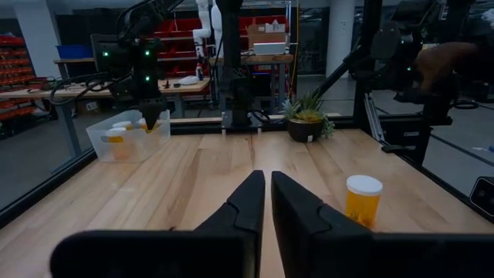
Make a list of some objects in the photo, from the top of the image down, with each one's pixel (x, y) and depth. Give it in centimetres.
1. cardboard box: [265, 33]; 246.5 cm
2. blue plastic bin: [69, 51]; 325.7 cm
3. wooden workbench: [271, 59]; 212.6 cm
4. red storage bin: [7, 104]; 310.8 cm
5. cardboard box: [84, 107]; 358.5 cm
6. red storage bin: [23, 111]; 326.1 cm
7. red storage bin: [8, 115]; 307.1 cm
8. potted succulent plant: [306, 123]; 63.6 cm
9. clear plastic bin: [136, 145]; 58.2 cm
10. wooden workbench: [190, 177]; 51.0 cm

